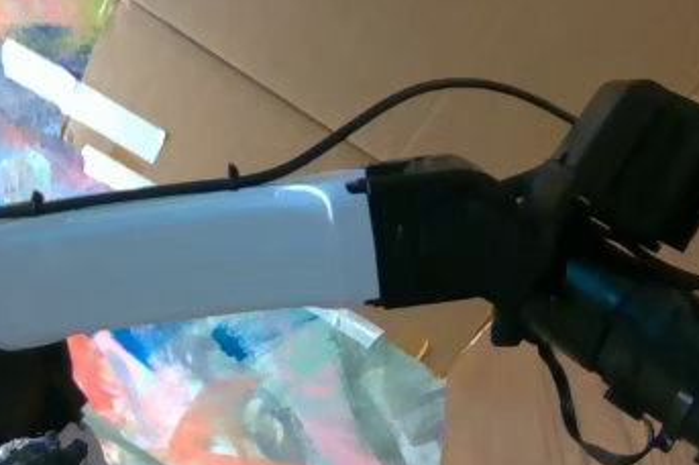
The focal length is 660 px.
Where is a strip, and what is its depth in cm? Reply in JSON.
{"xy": [31, 70], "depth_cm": 85.2}
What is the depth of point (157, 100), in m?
0.837
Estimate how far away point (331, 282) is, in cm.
27.7
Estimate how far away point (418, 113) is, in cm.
77.6
